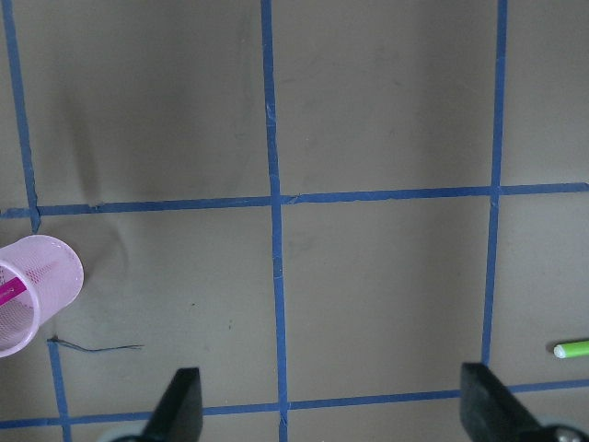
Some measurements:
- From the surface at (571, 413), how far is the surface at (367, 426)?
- Straight line: 10.1 in.
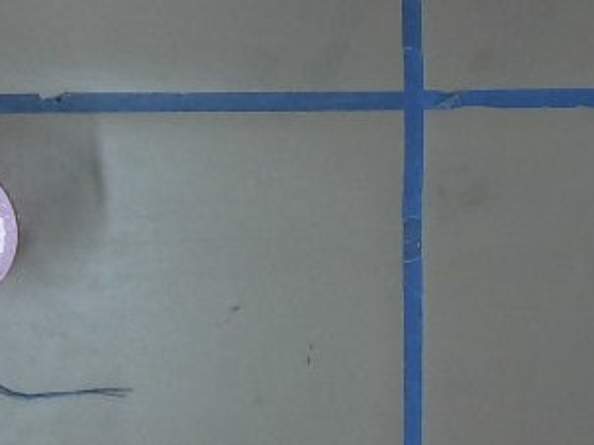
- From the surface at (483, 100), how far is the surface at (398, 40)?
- Straight line: 2.1 in.
